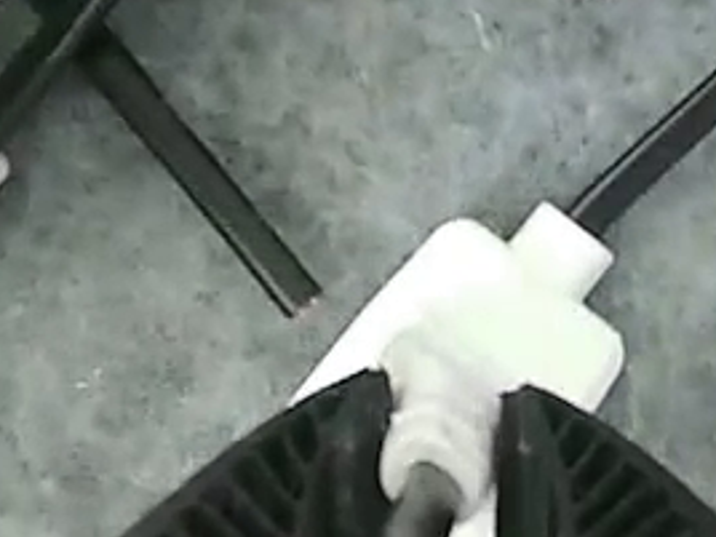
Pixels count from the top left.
Operator: Give the depth of the spot at pixel (x=252, y=380) relative to the camera. [meters]
Robot: 0.146 m
Operator: how far the spot at pixel (x=46, y=452) from the spot at pixel (x=252, y=380)
[meters]
Robot: 0.026 m
Operator: Let me know the depth of the spot at pixel (x=89, y=380). [meters]
Robot: 0.147 m
Operator: what is distance of the spot at pixel (x=541, y=9) to the camera
[meters]
Robot: 0.131 m
